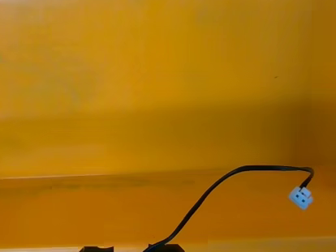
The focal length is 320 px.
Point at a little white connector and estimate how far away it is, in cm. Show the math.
Pixel: (300, 197)
Edges: (294, 189), (309, 204)
Span in pixels = sqrt((309 - 294)**2 + (204 - 189)**2) = 21 px
True span ~ 1.4 cm
Distance from the camera = focal length * true span / span in pixels = 320 * 1.4 / 21 = 21.3 cm
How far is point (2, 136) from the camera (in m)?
0.24
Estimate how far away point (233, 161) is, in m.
0.24
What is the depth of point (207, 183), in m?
0.24
